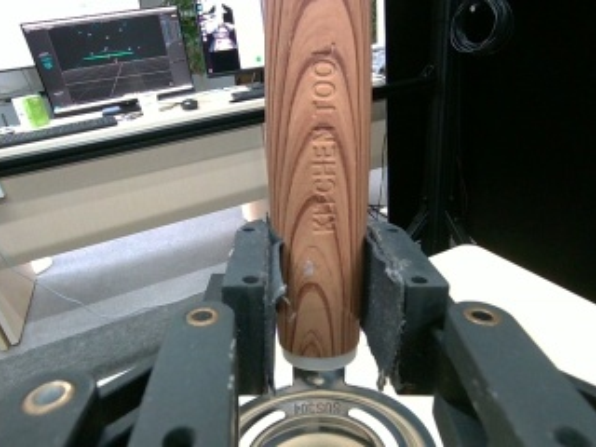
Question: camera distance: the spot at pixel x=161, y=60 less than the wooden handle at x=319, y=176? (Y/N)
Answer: N.

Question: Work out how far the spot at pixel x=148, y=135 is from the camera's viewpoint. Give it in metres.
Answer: 1.269 metres.

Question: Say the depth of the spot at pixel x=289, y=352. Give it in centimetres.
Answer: 11.1 centimetres.

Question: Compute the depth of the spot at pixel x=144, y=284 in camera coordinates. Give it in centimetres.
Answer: 221.2 centimetres.

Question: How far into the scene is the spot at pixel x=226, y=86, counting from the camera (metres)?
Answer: 2.432 metres.

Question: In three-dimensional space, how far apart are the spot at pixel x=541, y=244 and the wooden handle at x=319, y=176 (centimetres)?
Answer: 137.8 centimetres.

